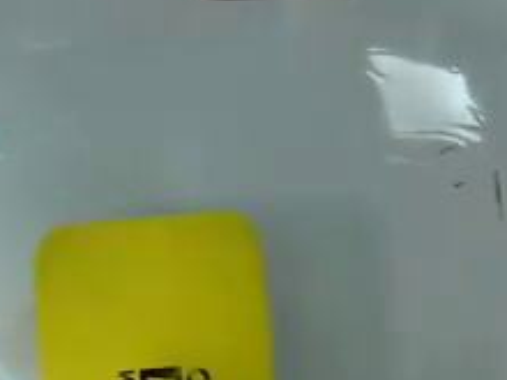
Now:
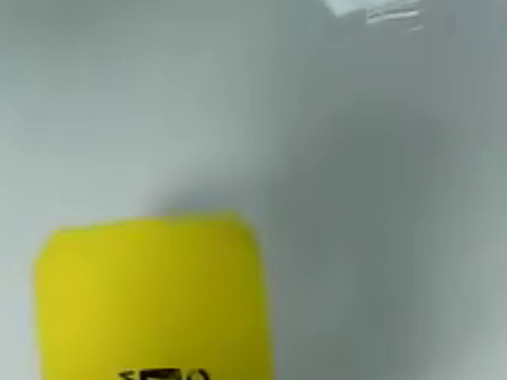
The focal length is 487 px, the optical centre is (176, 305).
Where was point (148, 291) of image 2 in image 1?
moved
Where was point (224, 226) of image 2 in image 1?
moved
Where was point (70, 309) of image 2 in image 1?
moved
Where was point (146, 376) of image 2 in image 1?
moved
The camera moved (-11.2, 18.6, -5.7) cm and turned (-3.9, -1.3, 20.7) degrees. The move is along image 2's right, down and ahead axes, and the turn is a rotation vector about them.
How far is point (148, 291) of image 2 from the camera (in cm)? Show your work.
In image 1: it moved, so can't triangulate
Depth ≈ 9.9 cm
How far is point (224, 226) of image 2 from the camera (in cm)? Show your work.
In image 1: it moved, so can't triangulate
Depth ≈ 10.2 cm
